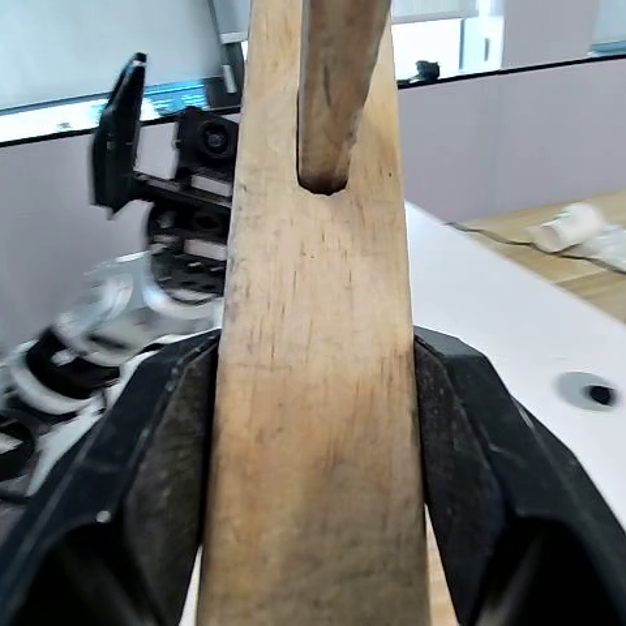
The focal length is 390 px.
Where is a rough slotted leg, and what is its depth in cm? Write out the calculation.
Location: (313, 261)
Endpoints: (224, 313), (411, 313)
Size in pixels = 411 − 224 = 187 px
Real size ≈ 4.0 cm
Depth = focal length × real size ÷ size in pixels = 390 × 4.0 ÷ 187 = 8.3 cm
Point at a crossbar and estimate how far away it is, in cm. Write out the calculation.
Location: (339, 77)
Endpoints: (297, 94), (366, 98)
Size in pixels = √((366 − 297)² + (98 − 94)²) = 69 px
Real size ≈ 1.3 cm
Depth = focal length × real size ÷ size in pixels = 390 × 1.3 ÷ 69 = 7.3 cm
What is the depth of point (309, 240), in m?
0.09
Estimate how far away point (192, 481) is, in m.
0.07
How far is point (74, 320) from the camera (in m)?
0.29
